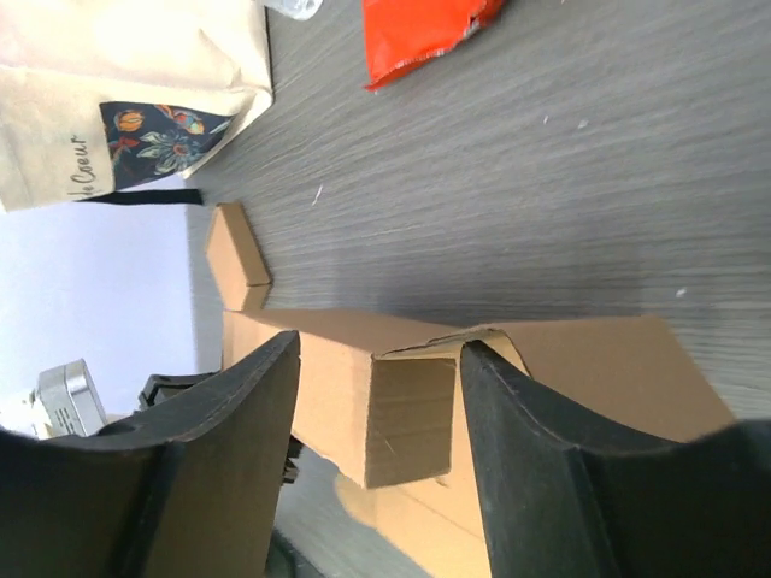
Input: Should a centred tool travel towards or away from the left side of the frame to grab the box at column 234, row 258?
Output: towards
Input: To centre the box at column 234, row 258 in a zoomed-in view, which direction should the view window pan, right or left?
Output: left
